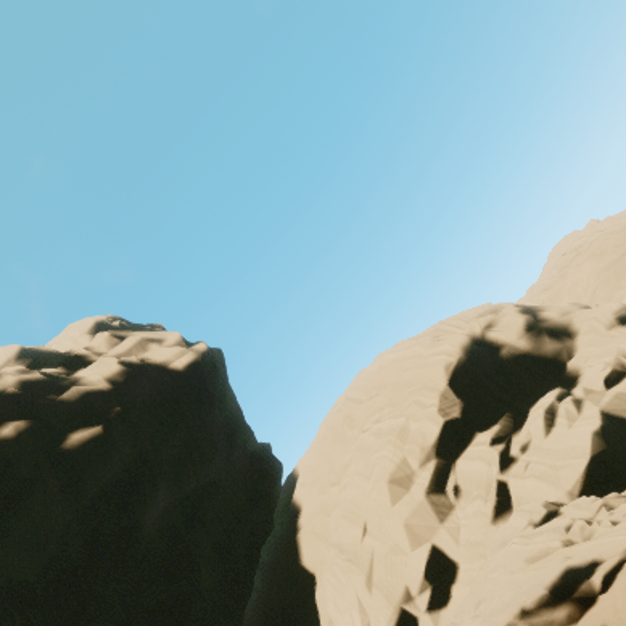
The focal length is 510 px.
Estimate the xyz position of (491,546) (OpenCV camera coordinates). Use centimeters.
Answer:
(514, 682, 1447)

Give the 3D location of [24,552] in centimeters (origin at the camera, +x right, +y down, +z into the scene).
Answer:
(-1229, 1031, 2081)

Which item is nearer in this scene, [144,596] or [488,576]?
[488,576]

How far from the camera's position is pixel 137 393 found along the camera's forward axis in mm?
31434

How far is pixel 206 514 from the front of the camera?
1107 inches

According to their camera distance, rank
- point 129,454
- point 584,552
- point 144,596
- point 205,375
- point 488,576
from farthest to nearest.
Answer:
point 205,375, point 129,454, point 144,596, point 488,576, point 584,552

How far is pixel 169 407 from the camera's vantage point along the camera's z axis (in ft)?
101

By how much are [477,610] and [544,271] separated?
48397mm

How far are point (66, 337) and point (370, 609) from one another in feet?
121

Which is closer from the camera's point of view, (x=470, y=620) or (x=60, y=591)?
(x=470, y=620)

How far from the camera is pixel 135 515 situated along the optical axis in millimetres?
24725

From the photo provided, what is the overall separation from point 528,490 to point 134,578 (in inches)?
706

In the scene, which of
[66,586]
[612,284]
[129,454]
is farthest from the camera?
[612,284]

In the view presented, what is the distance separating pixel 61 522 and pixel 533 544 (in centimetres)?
2040

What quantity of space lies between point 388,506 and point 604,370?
10460 mm

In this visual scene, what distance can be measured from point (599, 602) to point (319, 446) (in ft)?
52.6

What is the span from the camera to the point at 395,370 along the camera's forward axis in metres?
22.5

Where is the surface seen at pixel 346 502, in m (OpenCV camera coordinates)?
(1.23, 7.19, 18.69)

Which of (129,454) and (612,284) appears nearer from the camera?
(129,454)

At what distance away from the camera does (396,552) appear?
650 inches

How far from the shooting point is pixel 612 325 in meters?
23.8

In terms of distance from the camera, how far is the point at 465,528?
52.9 ft

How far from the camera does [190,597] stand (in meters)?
23.2
